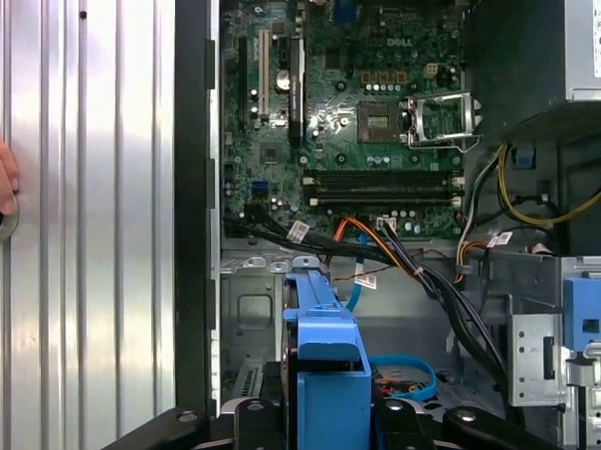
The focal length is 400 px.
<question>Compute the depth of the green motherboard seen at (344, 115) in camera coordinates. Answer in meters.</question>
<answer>Around 0.405 meters.</answer>
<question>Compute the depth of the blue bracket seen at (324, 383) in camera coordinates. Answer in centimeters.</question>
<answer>I'd say 11.6 centimeters.</answer>
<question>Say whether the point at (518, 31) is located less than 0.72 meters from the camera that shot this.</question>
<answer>Yes</answer>
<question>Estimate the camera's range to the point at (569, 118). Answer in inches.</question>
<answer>It's about 12.1 inches away.</answer>
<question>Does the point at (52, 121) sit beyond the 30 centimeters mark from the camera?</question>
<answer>Yes</answer>
